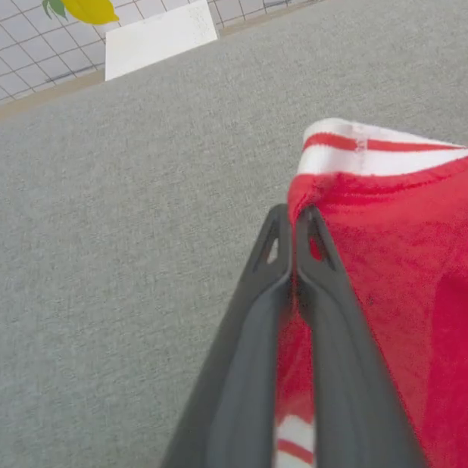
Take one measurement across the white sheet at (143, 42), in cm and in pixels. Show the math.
Real size ~ 21.9 cm
Edges: (105, 57), (211, 17)
Size in pixels = sqrt((211 - 105)**2 + (57 - 17)**2) = 113 px
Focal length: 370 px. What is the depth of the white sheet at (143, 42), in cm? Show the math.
Depth = focal length * real size / size in pixels = 370 * 21.9 / 113 = 71.7 cm
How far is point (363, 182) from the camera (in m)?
0.16
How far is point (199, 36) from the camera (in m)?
0.68
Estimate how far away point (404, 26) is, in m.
0.27
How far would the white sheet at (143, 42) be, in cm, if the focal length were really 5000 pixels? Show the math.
Depth = focal length * real size / size in pixels = 5000 * 21.9 / 113 = 969.0 cm
